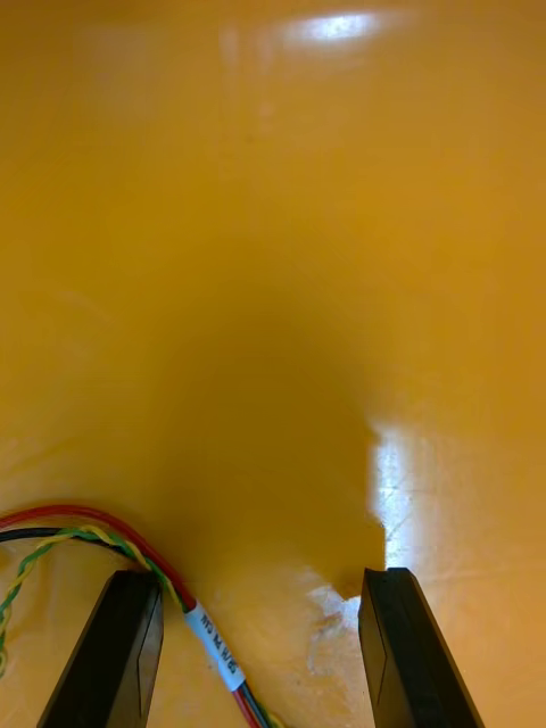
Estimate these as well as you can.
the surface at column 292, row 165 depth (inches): 3
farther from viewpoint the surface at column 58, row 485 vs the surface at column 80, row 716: surface at column 58, row 485
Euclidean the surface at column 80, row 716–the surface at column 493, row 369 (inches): 4
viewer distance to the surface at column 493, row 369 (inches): 4
